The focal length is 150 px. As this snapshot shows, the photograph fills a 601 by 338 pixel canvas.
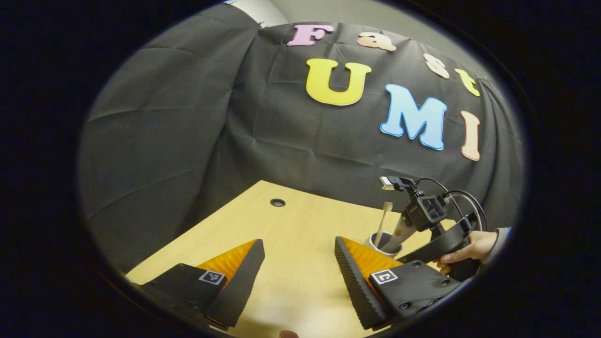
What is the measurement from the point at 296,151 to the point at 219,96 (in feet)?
2.055

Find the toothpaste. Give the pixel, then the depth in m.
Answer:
[398, 234], 0.275 m

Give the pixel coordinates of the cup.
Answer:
[377, 243]

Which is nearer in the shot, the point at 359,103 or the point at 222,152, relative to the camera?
the point at 359,103

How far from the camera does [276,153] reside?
81.9 centimetres

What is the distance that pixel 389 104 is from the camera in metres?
0.633

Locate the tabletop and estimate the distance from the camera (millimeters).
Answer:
[300,220], 490 millimeters

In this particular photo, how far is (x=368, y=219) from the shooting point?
56.4 cm

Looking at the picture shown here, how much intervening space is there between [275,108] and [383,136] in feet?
2.004

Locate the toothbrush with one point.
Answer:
[383,219]

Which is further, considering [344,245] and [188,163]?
[188,163]

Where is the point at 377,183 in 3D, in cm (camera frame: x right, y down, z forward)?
(40.2, 7.3, 72.9)

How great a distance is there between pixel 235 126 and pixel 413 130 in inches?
41.27

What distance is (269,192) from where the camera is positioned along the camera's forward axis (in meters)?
0.648

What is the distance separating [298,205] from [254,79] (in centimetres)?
88.7

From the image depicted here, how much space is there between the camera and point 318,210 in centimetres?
58.3

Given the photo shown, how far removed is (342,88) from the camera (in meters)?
0.685

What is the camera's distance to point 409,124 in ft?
2.032

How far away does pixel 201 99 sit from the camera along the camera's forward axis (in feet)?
1.934

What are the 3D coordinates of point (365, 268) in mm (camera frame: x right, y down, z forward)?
(47, 81, 81)
